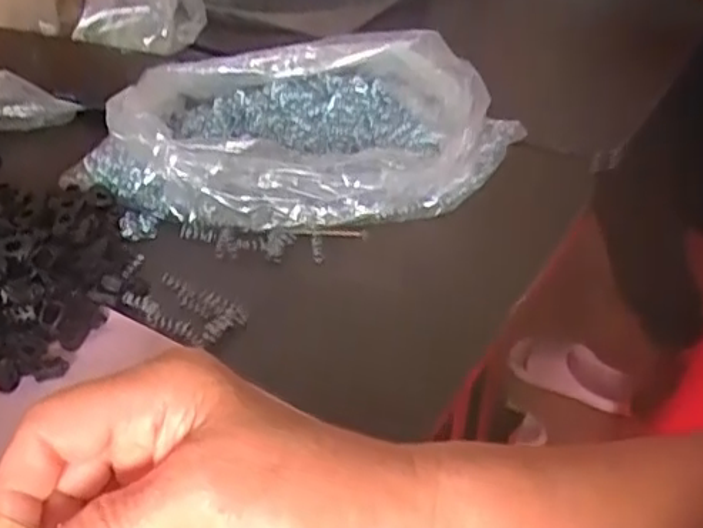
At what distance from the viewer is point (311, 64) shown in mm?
499

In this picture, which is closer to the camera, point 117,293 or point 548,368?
point 117,293

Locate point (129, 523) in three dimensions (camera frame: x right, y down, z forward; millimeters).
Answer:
(-66, 77, 236)

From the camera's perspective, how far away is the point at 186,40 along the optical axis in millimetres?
623

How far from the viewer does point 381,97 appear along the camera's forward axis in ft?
1.640

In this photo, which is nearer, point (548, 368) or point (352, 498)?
point (352, 498)

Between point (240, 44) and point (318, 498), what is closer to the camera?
point (318, 498)

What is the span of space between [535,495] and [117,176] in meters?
0.302

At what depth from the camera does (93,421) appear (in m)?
0.246

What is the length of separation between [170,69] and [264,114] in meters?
0.065

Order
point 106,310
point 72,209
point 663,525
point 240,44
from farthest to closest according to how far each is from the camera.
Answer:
point 240,44 → point 72,209 → point 106,310 → point 663,525

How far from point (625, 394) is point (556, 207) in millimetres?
856

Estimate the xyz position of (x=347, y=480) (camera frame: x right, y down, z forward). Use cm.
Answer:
(-0.1, 6.7, 25.2)

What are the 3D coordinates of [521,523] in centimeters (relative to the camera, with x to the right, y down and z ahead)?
(5.7, 8.8, 27.6)

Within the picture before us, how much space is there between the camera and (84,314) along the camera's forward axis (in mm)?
383

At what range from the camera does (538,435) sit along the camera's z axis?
1.254m

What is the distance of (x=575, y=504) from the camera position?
290 millimetres

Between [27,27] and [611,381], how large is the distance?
1034 millimetres

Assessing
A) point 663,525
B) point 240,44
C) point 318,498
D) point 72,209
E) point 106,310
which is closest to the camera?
point 318,498

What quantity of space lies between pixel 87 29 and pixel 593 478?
1.620ft

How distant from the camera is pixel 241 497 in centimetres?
23.3

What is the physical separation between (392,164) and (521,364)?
1.026 metres

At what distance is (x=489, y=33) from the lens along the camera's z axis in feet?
1.805
